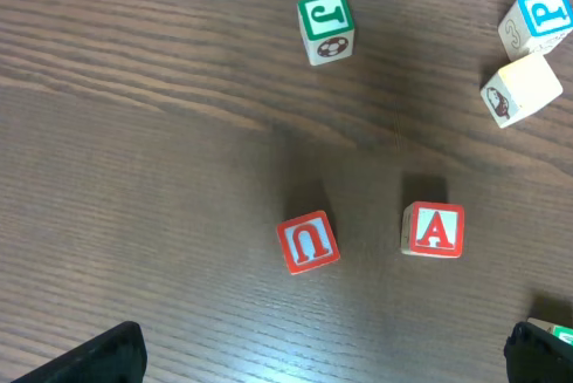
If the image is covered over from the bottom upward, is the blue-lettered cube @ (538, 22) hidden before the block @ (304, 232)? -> no
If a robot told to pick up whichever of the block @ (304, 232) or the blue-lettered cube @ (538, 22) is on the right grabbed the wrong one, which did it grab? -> the block
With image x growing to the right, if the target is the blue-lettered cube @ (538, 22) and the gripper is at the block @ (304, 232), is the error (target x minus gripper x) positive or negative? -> positive
